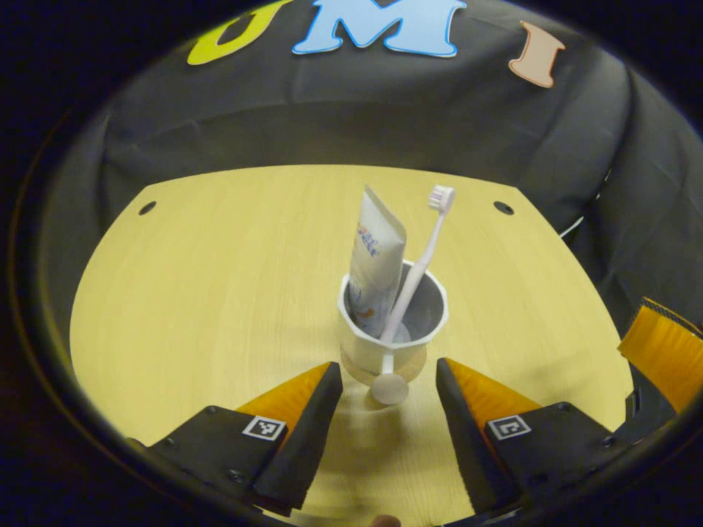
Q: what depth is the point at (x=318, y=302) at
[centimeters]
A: The depth is 29.2 centimeters.
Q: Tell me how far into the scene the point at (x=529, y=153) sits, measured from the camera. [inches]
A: I'd say 17.4 inches.
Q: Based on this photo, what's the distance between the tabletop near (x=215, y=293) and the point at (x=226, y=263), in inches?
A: Roughly 2.3 inches in a straight line.
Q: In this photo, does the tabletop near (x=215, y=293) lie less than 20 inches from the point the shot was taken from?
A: Yes
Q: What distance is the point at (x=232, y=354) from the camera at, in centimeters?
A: Roughly 23.5 centimeters from the viewpoint.
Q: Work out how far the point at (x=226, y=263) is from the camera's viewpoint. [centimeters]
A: Roughly 32.6 centimeters.
